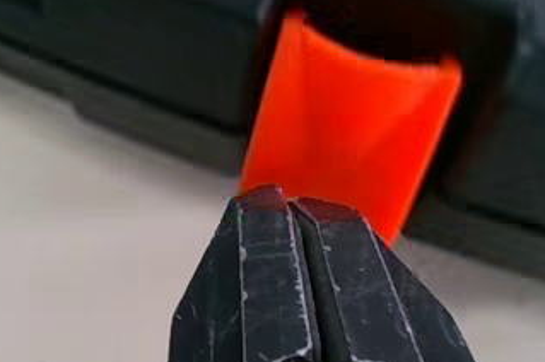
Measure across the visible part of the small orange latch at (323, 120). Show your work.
True span ≈ 2.6 cm
Opposite edges: (262, 102), (432, 154)
Span in the image = √((432 − 262)² + (154 − 102)²) = 178 px
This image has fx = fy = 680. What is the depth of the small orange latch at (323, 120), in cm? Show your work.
Distance = focal length × true span ÷ span in the image = 680 × 2.6 ÷ 178 = 9.9 cm
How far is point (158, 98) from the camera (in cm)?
12.1
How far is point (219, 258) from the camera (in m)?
0.077
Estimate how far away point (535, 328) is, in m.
0.135
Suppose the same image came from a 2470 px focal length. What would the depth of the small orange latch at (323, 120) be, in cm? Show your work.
Distance = focal length × true span ÷ span in the image = 2470 × 2.6 ÷ 178 = 36.1 cm
